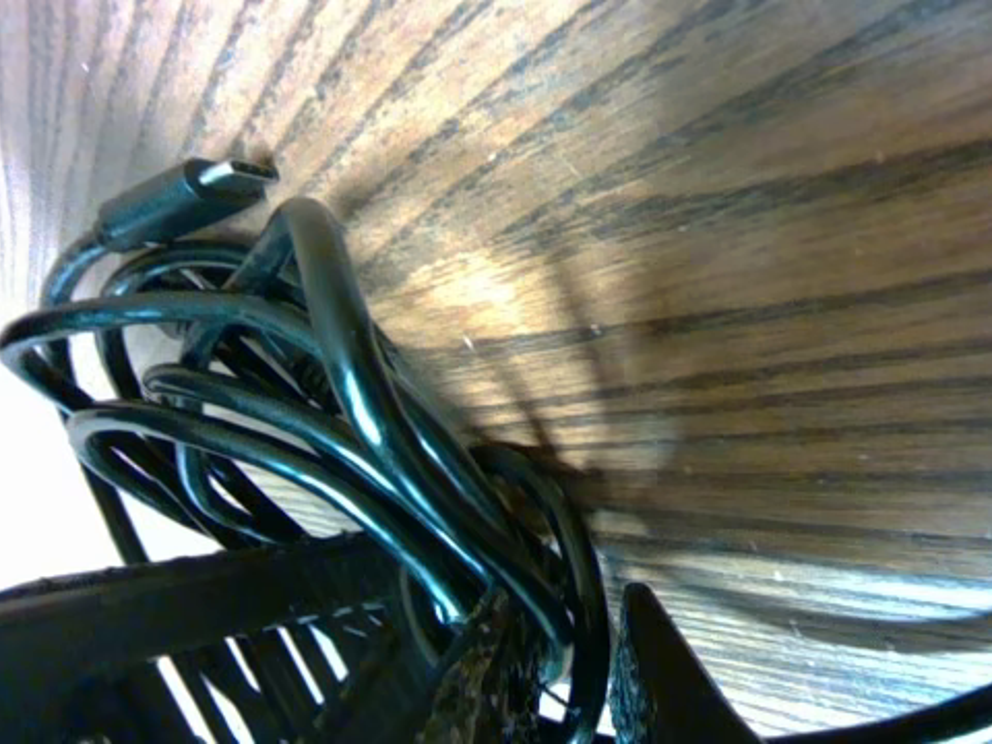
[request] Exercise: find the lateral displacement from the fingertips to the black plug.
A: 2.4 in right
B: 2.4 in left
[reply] B
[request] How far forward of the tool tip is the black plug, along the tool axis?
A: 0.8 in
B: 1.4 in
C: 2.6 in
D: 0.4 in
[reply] B
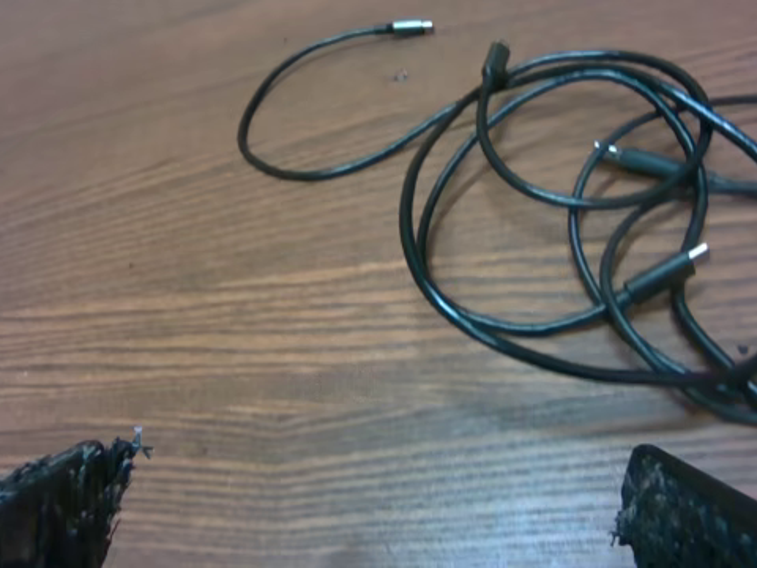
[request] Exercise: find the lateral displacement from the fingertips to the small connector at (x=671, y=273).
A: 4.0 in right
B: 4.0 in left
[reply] A
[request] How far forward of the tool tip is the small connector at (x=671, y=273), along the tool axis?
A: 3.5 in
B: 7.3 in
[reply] A
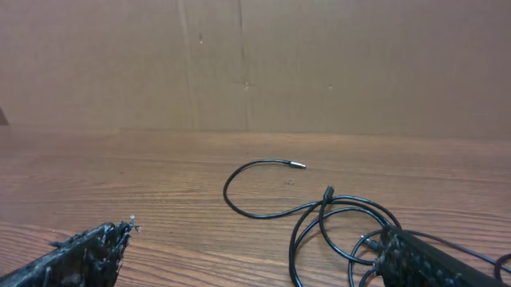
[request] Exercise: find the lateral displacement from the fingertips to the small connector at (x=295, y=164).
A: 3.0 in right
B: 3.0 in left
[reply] A
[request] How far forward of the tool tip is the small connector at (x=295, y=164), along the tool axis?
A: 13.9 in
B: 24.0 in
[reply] A
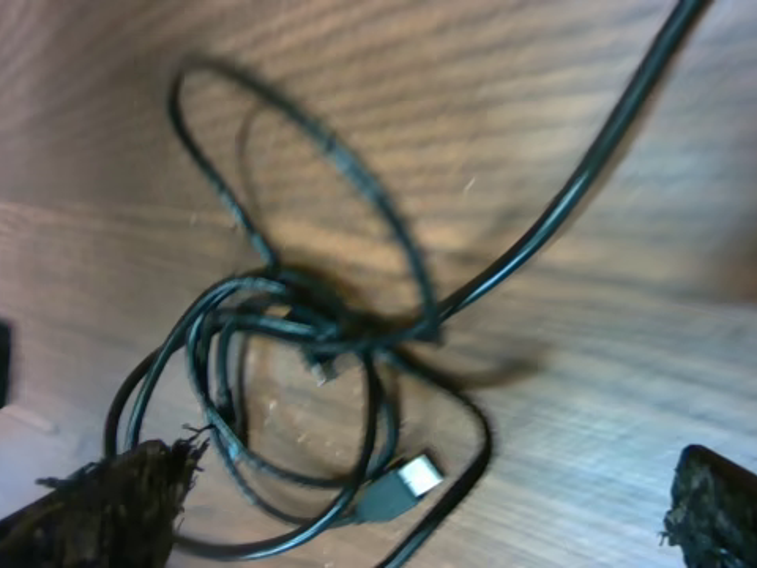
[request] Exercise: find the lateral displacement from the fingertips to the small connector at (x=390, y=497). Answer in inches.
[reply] 0.7 in left
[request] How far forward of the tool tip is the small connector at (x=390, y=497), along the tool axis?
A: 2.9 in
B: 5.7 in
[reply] A
